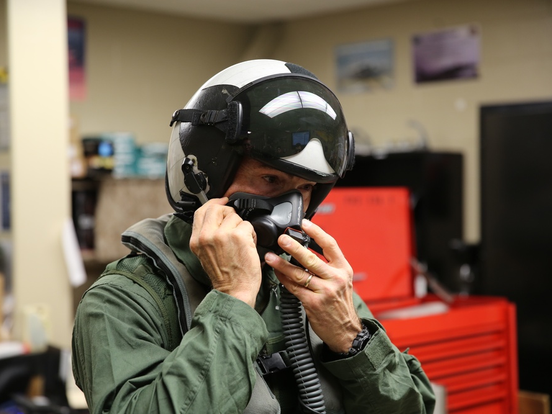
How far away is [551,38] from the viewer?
5.22 meters

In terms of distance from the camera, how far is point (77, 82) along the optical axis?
603 centimetres

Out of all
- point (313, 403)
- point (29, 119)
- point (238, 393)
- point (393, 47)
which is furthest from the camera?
point (393, 47)

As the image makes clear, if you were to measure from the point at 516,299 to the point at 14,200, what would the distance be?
2706 millimetres

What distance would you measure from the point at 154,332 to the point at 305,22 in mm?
6083

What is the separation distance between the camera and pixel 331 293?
45.3 inches

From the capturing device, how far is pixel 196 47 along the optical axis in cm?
667

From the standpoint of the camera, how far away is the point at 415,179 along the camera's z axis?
16.8ft

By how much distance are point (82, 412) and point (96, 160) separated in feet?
9.28

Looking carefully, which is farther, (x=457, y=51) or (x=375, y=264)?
(x=457, y=51)

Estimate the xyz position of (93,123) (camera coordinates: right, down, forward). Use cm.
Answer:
(-174, -80, 609)

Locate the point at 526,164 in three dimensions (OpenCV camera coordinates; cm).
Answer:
(135, -23, 341)

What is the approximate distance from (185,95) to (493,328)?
4.92m

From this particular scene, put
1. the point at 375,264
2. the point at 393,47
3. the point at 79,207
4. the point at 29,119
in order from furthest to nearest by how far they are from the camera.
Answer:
the point at 393,47 > the point at 79,207 > the point at 29,119 > the point at 375,264

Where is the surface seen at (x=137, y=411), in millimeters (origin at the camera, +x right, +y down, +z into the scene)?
(-215, 318, 990)

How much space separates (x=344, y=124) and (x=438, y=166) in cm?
418

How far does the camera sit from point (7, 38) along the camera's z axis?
3378 mm

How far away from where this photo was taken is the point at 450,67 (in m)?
5.79

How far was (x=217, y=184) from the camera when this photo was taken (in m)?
1.20

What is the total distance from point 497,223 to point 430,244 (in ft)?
5.62

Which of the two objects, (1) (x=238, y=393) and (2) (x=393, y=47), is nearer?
(1) (x=238, y=393)

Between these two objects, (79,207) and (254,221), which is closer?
(254,221)

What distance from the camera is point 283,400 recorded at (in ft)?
4.12
